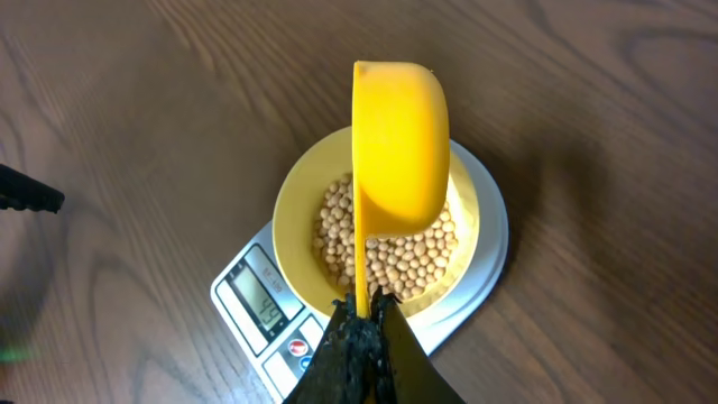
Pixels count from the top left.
Estimate depth: the scoop at (401, 146). (in centimetres)
=> 9.7 cm
Range to the beans at (421, 264)? (in centimetres)
=> 22.4 cm
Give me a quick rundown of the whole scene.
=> A dark gripper is holding a scoop over a bowl of small round tan beans. The bowl is on a digital scale with a small display and buttons, and the scale is on a dark wood-grain surface.
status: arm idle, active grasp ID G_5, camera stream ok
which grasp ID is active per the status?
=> G_5
Quick one: depth of the spot at (121, 364)? (in centimetres)
=> 31.5 cm
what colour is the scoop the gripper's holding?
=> bright yellow
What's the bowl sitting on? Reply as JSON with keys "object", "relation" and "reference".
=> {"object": "bowl", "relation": "on", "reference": "digital scale"}
